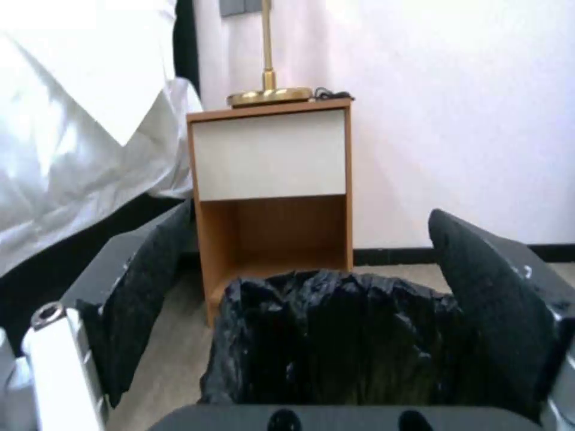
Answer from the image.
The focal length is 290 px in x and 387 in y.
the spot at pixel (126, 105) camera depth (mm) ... 398
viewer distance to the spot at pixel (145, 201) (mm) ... 645
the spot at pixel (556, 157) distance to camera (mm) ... 881
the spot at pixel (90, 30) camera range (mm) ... 375
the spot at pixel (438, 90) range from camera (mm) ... 884
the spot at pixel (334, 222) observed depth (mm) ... 1009
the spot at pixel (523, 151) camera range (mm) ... 890
